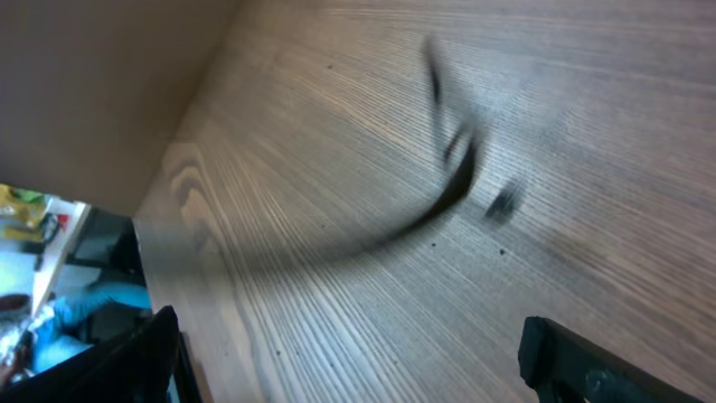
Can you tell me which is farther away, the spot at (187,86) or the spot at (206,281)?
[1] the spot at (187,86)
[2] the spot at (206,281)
1
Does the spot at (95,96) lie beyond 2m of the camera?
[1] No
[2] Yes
1
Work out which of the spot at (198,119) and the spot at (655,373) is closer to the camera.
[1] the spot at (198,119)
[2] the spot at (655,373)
2
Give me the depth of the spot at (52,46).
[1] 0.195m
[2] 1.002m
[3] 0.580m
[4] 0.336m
3
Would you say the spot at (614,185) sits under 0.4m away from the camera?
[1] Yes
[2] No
1
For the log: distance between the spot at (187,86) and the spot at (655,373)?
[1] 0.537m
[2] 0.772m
2
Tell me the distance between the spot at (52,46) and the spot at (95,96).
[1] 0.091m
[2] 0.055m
1
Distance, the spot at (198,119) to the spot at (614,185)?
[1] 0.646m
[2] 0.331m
1
